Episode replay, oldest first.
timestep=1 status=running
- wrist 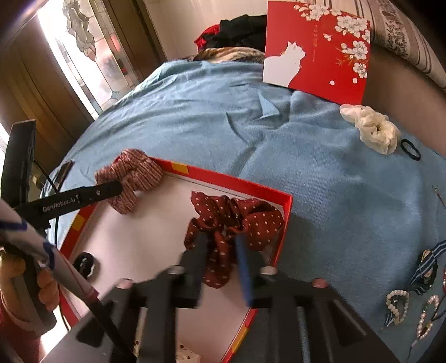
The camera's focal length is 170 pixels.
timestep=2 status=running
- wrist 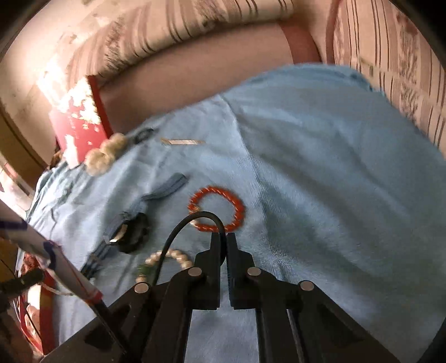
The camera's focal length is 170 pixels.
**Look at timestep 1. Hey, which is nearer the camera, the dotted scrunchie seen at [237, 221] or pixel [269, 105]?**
The dotted scrunchie seen at [237, 221].

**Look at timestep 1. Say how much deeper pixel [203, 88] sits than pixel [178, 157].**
12.4cm.

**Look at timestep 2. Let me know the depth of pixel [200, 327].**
11.2cm.

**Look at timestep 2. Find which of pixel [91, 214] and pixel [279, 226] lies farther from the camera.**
Pixel [91, 214].

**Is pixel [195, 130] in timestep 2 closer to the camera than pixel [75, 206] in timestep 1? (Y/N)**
N.

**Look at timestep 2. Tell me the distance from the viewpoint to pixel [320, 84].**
25.8cm.

